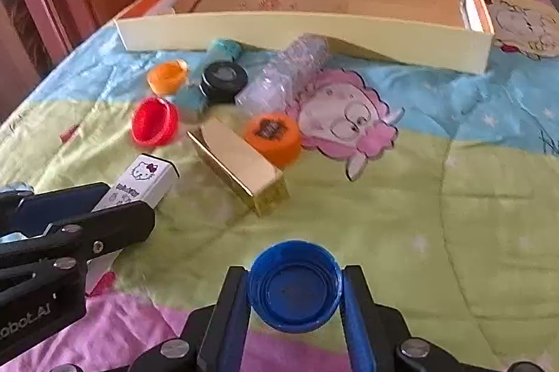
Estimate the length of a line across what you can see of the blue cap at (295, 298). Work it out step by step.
Actual size ≈ 3.0 cm
Edges: (295, 240), (295, 332)
Apparent size = 332 − 240 = 92 px
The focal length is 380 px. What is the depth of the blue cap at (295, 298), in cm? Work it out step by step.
Depth = focal length × actual size ÷ apparent size = 380 × 3.0 ÷ 92 = 12.4 cm
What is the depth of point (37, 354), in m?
0.132
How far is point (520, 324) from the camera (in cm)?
12.6
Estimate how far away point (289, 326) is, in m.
0.109
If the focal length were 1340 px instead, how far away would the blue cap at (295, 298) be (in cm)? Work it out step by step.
Depth = focal length × actual size ÷ apparent size = 1340 × 3.0 ÷ 92 = 43.7 cm
